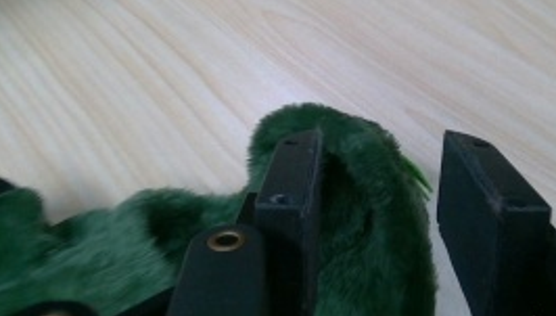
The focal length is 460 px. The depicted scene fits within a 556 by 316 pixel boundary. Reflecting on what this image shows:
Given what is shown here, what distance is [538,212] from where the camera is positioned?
0.218ft

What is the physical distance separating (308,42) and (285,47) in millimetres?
12

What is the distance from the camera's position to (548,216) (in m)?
0.066

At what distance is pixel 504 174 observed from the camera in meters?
0.077

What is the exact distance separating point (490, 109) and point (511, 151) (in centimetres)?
2.3

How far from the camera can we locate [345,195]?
0.112m

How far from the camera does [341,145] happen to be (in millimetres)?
105

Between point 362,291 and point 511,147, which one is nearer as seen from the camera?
point 362,291

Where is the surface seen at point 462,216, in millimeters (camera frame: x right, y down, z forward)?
(36, 11, 85)

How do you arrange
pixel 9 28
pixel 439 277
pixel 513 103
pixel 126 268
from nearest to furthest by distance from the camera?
pixel 126 268 < pixel 439 277 < pixel 513 103 < pixel 9 28

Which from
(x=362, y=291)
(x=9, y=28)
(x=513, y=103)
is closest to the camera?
(x=362, y=291)

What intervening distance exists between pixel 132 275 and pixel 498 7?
21.3 cm

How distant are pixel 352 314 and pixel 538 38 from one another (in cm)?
18.0

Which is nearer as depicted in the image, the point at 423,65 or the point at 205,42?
the point at 423,65

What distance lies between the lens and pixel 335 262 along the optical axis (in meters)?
0.115

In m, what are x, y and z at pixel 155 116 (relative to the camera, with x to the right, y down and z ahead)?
(-0.059, -0.021, 0.230)

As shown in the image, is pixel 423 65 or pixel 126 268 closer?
pixel 126 268

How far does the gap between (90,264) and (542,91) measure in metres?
0.198

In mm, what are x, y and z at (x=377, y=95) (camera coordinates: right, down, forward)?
(48, -30, 213)

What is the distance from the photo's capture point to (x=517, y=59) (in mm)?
208

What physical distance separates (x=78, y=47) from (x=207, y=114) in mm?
92

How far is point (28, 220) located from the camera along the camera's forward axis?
0.163 m

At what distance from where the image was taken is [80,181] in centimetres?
22.1
